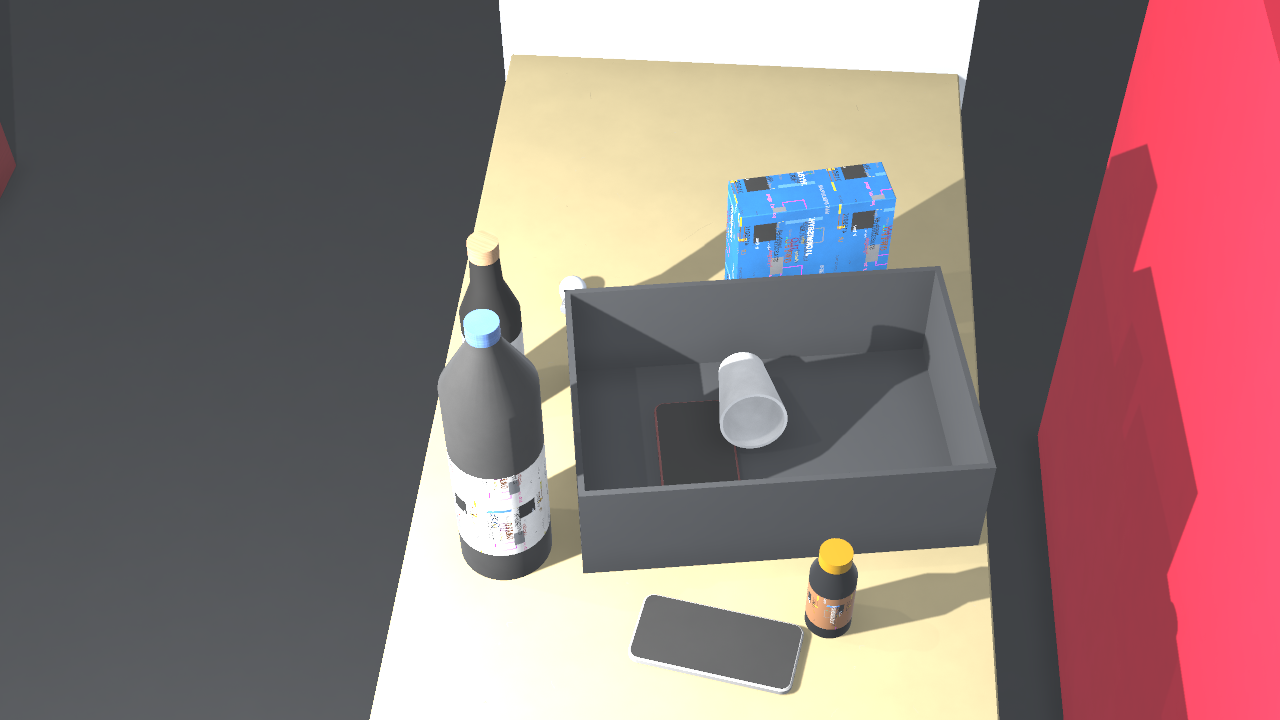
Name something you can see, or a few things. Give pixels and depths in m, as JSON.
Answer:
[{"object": "bottle", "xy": [496, 452], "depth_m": 1.483}]

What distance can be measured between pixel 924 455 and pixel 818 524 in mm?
176

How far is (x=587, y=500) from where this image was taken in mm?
1546

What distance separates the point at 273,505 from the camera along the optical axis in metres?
2.574

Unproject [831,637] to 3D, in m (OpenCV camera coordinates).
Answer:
(0.176, 0.255, 1.578)

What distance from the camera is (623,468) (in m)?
1.710

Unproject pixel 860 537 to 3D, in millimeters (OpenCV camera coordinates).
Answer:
(208, 168, 1622)

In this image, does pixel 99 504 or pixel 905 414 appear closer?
pixel 905 414

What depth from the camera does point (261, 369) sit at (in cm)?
275.7

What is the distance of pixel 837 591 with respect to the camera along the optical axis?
1523 millimetres

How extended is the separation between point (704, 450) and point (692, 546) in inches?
5.28

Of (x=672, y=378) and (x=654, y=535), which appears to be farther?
(x=672, y=378)

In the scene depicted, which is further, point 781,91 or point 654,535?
point 781,91

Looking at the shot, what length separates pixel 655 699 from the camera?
5.046ft

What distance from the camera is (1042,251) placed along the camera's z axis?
9.578 ft

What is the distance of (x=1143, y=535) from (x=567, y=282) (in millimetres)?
704

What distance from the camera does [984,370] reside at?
274.0 centimetres

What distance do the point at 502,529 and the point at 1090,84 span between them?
202.7cm
